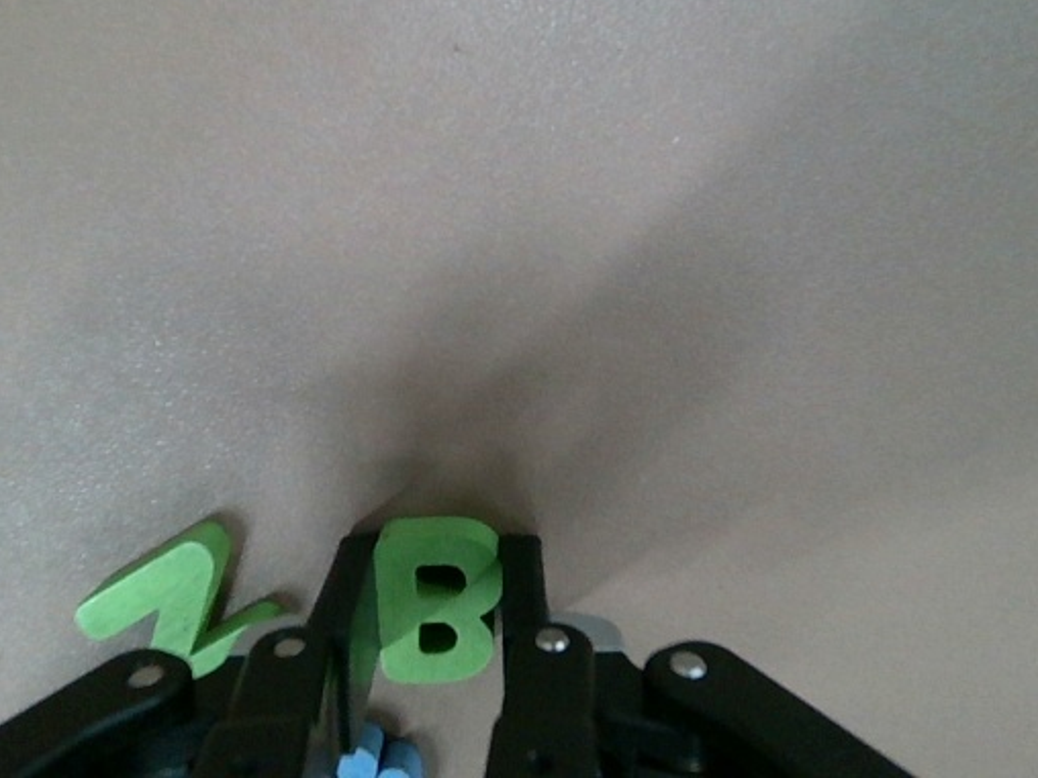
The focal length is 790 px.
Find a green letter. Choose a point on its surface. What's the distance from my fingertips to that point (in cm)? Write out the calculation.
Where the fingertips would meet: pixel (438, 579), depth ≈ 16.4 cm
Green letter: pixel (434, 564), depth ≈ 15.3 cm
Forward = object depth - fingertip depth = 15.3 - 16.4 = -1.1 cm
Right of the fingertips ≈ 0.0 cm
Down from the fingertips ≈ -0.7 cm
Straight-line distance = sqrt(forward^2 + right^2 + down^2) = sqrt((-1.1)^2 + 0.0^2 + (-0.7)^2) = 1.3 cm
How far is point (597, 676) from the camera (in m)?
0.115
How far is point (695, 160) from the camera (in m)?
0.143
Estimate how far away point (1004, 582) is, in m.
0.155
